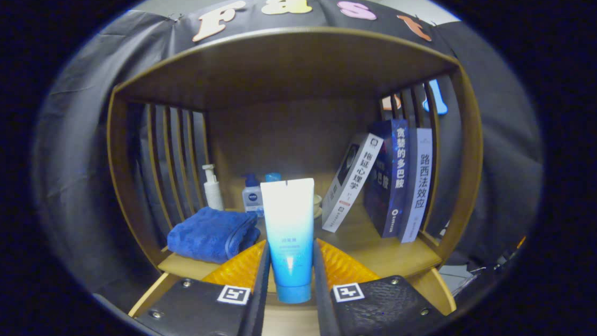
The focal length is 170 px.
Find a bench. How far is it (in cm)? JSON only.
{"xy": [373, 248], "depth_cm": 28.2}
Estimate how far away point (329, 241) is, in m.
0.331
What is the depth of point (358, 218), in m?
0.414
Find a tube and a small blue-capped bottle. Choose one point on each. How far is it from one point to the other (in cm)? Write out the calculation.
Tube: at (288, 232), depth ≈ 11.7 cm
Small blue-capped bottle: at (252, 193), depth ≈ 46.0 cm
Difference across the image ≈ 10.4 cm
Depth difference = 46.0 − 11.7 = 34.3 cm
Straight-line distance = √(difference across the image² + depth difference²) = √(10.4² + 34.3²) = 35.8 cm
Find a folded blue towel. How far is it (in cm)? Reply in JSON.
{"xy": [213, 233], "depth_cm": 28.2}
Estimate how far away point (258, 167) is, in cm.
51.8
